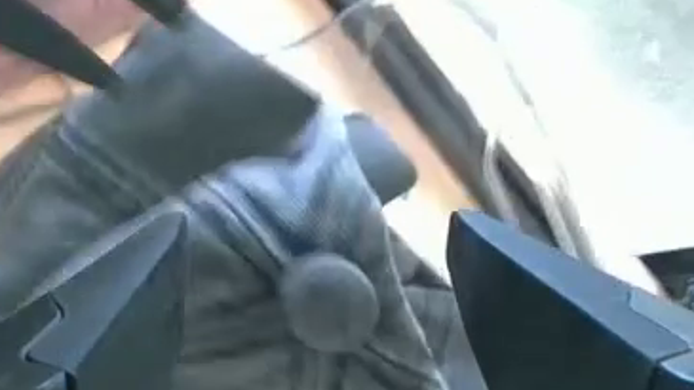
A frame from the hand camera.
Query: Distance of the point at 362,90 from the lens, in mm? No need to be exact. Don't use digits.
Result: Two hundred ninety-nine millimetres.
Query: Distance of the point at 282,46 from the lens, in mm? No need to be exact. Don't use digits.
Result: Two hundred ninety-eight millimetres.
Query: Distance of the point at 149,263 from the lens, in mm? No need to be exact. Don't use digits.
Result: Eighty-two millimetres.
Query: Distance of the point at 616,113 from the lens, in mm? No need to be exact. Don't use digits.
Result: One thousand two hundred forty-seven millimetres.
